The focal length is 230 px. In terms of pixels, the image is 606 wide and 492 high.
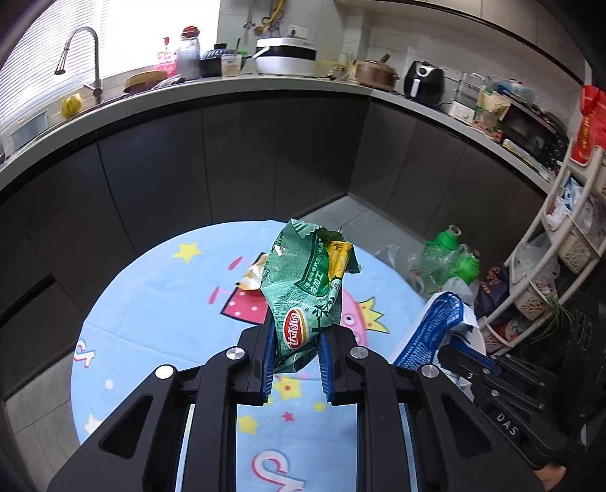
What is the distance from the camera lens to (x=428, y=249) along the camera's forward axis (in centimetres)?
96.4

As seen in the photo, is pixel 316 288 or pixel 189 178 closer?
pixel 316 288

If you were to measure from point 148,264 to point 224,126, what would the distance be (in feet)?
1.84

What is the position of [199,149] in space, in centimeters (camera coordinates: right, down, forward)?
(-32.1, -34.4, 65.9)

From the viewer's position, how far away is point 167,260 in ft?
1.12

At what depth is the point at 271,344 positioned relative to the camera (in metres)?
0.09

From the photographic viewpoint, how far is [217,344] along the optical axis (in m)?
0.26

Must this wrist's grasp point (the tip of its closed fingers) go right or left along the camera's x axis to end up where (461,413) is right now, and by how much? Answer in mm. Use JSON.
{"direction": "right", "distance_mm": 47}

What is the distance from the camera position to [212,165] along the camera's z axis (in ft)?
2.42

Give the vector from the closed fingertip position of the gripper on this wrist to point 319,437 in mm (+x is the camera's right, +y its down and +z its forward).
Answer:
(25, 166, 66)

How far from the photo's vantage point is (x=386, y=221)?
146.5 cm

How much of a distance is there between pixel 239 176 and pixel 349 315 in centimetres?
73.1

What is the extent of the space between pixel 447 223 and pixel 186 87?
1.40 m

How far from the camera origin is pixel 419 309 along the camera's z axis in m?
0.33

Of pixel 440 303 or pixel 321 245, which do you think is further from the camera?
pixel 440 303

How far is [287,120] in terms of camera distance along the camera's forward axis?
84.1 centimetres

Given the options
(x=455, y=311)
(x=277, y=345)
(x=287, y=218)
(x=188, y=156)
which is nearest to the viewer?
(x=277, y=345)

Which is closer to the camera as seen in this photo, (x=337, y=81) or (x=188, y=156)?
(x=188, y=156)

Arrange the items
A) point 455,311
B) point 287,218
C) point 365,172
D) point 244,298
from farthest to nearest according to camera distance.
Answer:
point 365,172, point 287,218, point 244,298, point 455,311

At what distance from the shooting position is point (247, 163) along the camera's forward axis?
84.3 cm

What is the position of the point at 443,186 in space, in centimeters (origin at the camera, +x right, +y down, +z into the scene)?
(80.9, -37.7, 106.9)

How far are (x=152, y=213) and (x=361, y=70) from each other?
4.573 ft

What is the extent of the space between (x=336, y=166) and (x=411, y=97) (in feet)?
2.17

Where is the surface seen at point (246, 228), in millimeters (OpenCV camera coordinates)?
(-92, -47, 415)

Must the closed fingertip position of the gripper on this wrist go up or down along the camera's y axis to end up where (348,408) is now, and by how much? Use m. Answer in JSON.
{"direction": "down", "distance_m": 0.144}

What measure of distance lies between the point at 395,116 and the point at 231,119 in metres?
0.93

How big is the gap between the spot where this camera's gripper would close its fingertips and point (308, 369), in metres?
0.16
